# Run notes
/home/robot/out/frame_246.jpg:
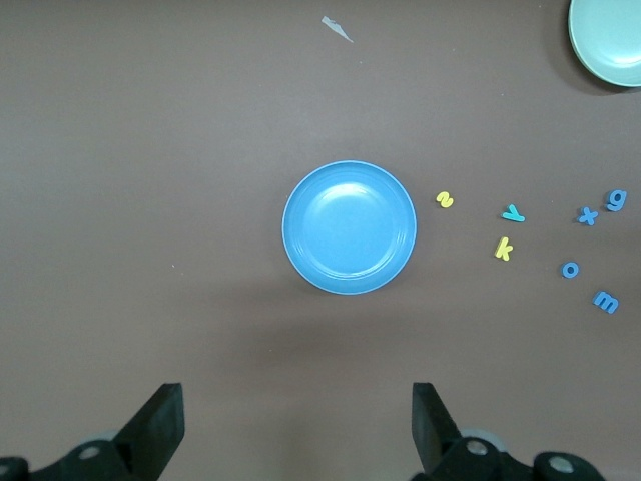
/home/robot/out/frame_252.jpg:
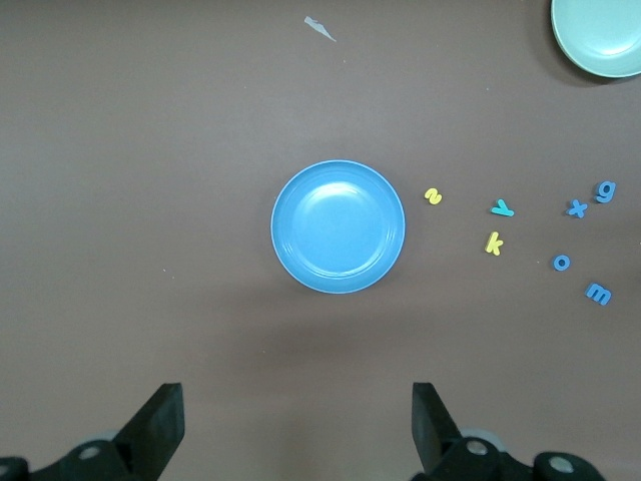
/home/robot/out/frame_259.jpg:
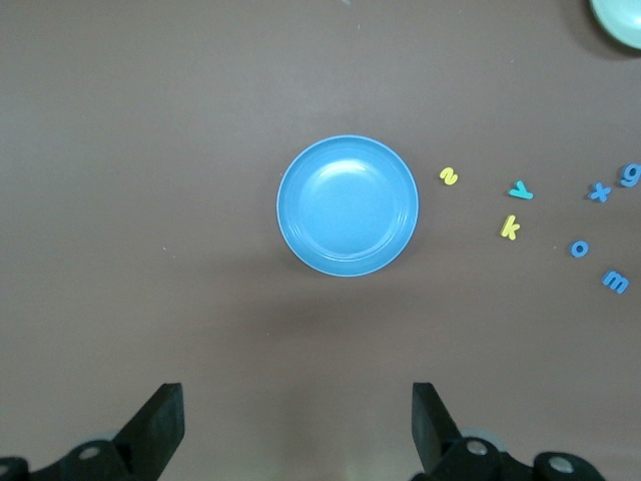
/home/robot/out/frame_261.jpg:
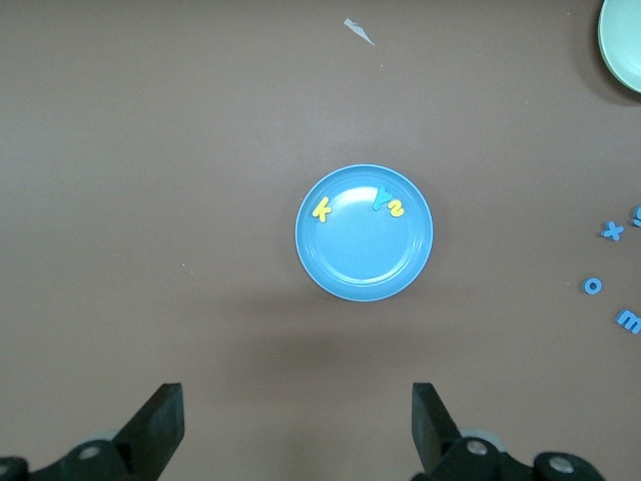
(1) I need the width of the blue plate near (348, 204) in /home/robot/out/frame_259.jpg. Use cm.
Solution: 19.7cm
